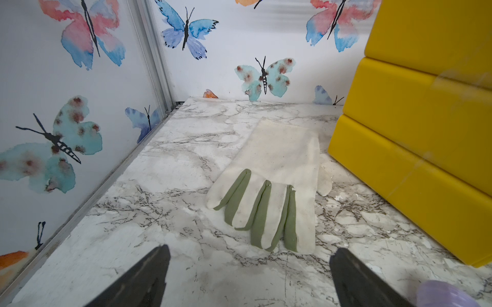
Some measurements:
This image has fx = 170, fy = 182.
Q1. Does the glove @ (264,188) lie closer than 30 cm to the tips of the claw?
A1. yes

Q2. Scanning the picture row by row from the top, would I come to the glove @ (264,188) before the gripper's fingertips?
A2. yes

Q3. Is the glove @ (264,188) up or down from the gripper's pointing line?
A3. down

